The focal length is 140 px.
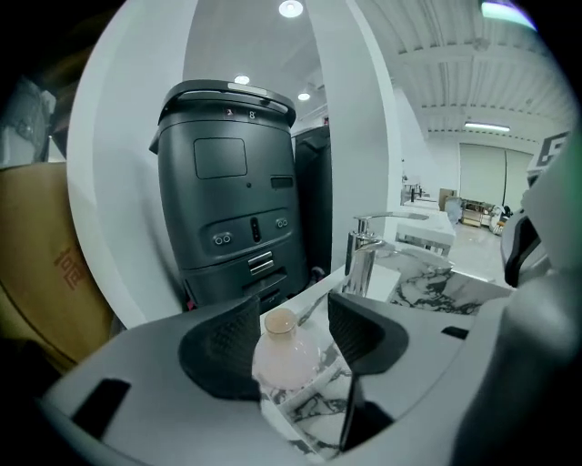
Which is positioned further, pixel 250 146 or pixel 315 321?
pixel 250 146

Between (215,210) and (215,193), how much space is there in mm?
53

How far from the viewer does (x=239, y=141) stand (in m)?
0.385

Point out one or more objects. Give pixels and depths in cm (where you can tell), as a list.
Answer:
- dark grey appliance (232,183): 40.4 cm
- bottle (283,354)

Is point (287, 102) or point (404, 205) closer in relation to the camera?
point (287, 102)

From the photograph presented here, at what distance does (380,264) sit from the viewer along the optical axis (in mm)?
348

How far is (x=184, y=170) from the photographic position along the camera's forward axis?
319mm

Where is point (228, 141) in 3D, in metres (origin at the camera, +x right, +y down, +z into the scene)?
(-0.201, -0.280, 0.365)

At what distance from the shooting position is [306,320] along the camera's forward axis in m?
0.212

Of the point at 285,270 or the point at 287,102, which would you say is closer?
the point at 287,102

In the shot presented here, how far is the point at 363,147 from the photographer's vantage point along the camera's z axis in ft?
1.396

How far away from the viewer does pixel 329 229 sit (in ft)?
2.618

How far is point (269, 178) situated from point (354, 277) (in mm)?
429

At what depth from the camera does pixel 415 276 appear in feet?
0.945

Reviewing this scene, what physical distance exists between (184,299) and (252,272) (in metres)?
0.540

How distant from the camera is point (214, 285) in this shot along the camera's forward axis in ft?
1.406

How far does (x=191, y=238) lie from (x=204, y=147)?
280mm

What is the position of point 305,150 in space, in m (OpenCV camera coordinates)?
(0.075, -0.497, 0.781)
